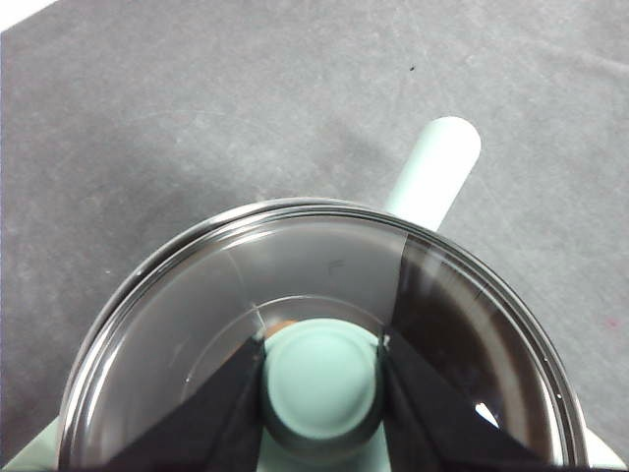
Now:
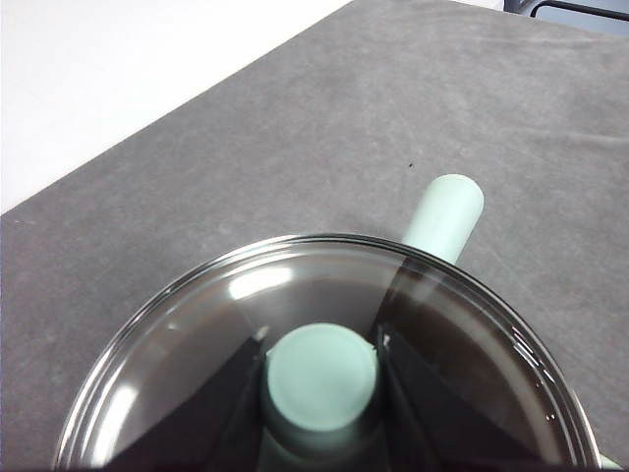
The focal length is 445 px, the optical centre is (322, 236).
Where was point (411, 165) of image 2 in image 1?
[412, 69]
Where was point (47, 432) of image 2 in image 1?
[19, 330]
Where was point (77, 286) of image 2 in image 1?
[36, 173]
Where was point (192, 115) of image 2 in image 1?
out of view
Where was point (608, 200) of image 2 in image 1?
[604, 137]
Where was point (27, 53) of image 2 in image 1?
out of view
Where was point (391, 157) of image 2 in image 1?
[392, 56]
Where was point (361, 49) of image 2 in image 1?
out of view
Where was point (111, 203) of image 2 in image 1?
[68, 72]
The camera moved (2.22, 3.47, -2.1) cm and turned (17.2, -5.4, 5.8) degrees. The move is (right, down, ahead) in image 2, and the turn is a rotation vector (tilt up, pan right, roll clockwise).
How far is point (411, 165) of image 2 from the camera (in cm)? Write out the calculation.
Same point in image 1: (412, 69)
Lens distortion: small
Without the rotation = (412, 69) rotated by (-17.2, 5.4, -5.8) degrees = (439, 198)
Parallax in y = 198 - 165 = 33 px
Pixels from centre = 198 - 236 = -38 px
Depth = (focal length · move down - pixels from centre · move ahead) / parallax = (445 · 3.47 - (-38) · (-2.1)) / 33 = (1544.15 - 79.8) / 33 = 1464.35 / 33 = 44.4 cm
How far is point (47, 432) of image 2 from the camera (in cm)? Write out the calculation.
Same point in image 1: (19, 330)
Lens distortion: small
Without the rotation = (19, 330) rotated by (-17.2, 5.4, -5.8) degrees = (62, 505)
Parallax in y = 505 - 432 = 73 px
Pixels from centre = 505 - 236 = 269 px
Depth = (focal length · move down - pixels from centre · move ahead) / parallax = (445 · 3.47 - 269 · (-2.1)) / 73 = (1544.15 - (-564.9)) / 73 = 2109.05 / 73 = 28.9 cm
